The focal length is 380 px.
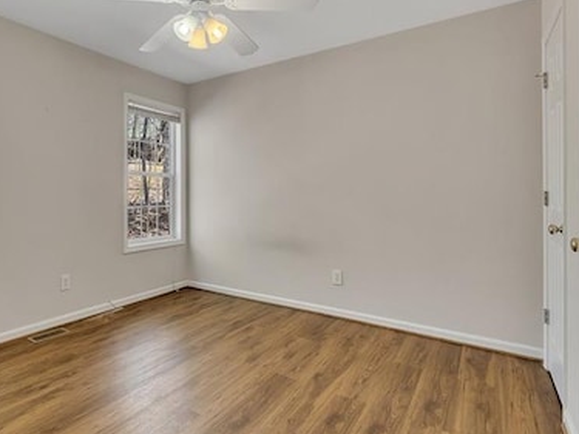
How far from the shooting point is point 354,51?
3442mm

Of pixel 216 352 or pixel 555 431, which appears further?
pixel 216 352

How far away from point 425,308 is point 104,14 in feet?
11.0

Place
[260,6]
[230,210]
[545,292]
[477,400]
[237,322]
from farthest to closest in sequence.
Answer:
1. [230,210]
2. [237,322]
3. [545,292]
4. [477,400]
5. [260,6]

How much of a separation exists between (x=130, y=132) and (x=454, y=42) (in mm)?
2976

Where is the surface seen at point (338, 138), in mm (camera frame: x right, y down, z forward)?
(396, -720, 3559)

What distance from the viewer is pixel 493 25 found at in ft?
9.81

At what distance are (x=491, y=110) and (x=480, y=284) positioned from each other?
1.26m

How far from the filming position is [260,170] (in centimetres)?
394

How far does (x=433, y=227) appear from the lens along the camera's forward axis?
327 cm

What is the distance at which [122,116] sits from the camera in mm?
3501

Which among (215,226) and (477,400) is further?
(215,226)

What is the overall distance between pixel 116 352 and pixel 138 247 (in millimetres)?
1421

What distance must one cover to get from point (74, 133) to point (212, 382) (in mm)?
2376

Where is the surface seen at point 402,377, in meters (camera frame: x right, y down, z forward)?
(0.64, 0.97, 2.56)

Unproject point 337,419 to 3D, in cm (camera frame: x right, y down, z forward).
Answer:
(20, 100, 203)

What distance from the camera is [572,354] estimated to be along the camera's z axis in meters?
2.02

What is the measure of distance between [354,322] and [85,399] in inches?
90.1

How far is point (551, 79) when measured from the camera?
245cm

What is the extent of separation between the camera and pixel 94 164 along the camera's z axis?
3.25m

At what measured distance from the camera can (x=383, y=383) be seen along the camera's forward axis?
2.46 m

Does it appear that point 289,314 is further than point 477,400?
Yes

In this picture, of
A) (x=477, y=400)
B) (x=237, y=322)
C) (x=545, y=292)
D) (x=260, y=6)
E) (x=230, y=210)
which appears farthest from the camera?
(x=230, y=210)
